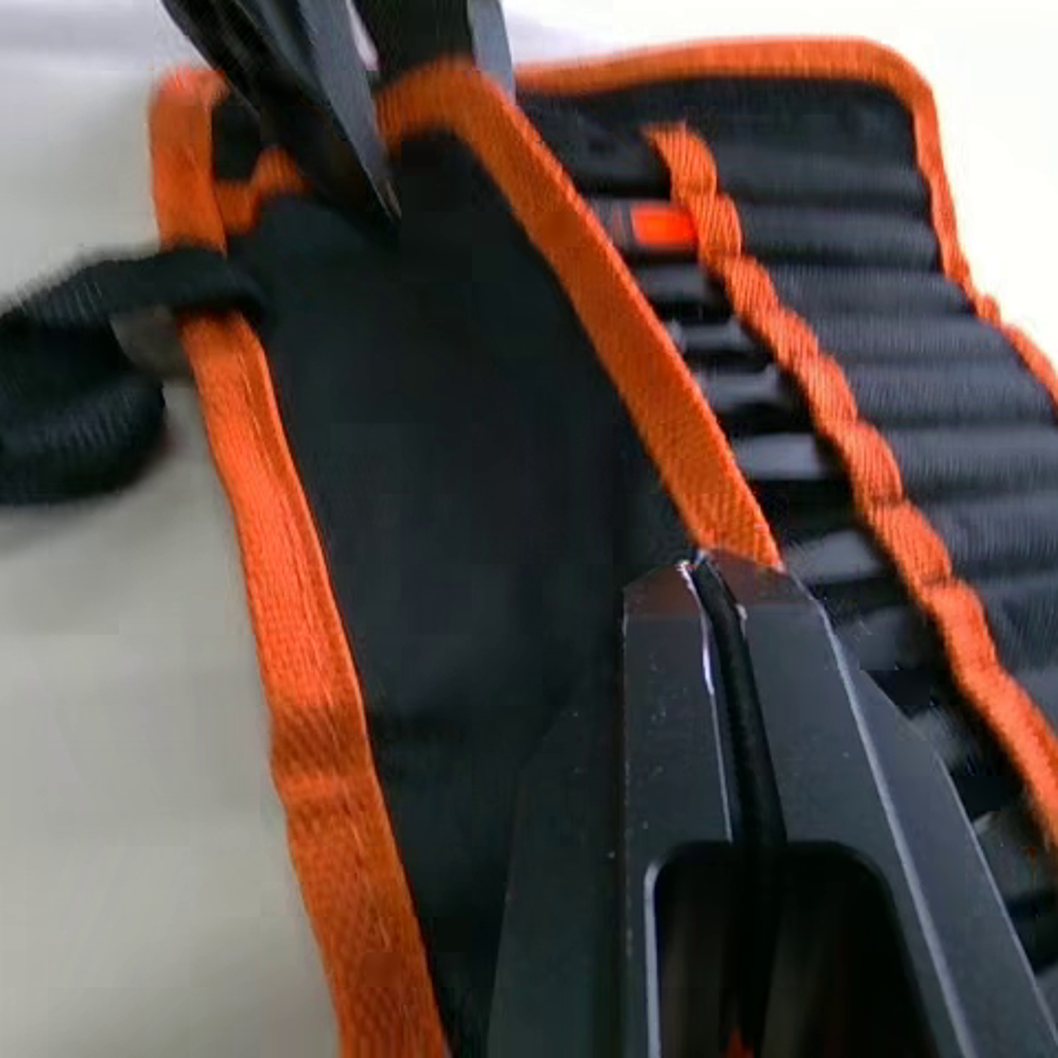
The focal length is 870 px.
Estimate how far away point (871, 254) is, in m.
0.18
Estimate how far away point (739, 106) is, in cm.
17.8
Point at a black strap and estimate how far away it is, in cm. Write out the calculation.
Position in the image: (42, 417)
Opposite edges: (32, 296), (143, 463)
Size in pixels = sqrt((143 - 32)^2 + (463 - 296)^2) = 201 px
True size ≈ 2.5 cm
Depth = focal length * true size / size in pixels = 870 * 2.5 / 201 = 10.8 cm
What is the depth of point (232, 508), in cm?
11.0
